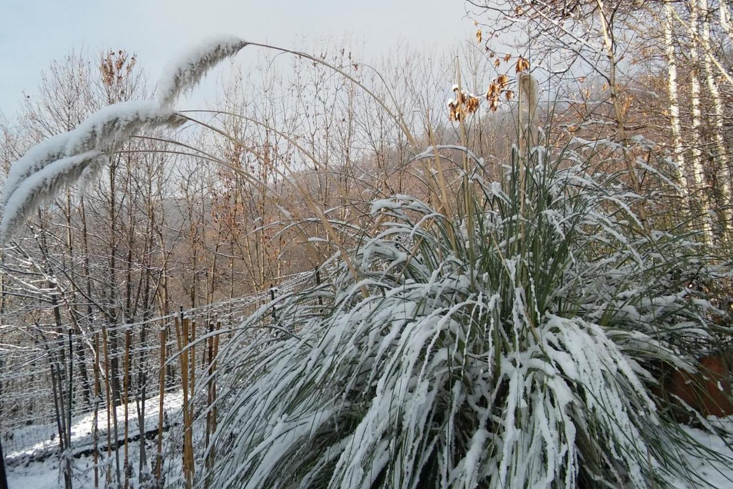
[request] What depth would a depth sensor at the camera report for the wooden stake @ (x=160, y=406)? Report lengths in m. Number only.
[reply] 4.58
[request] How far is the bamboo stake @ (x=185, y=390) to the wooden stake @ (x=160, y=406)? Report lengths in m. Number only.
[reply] 0.45
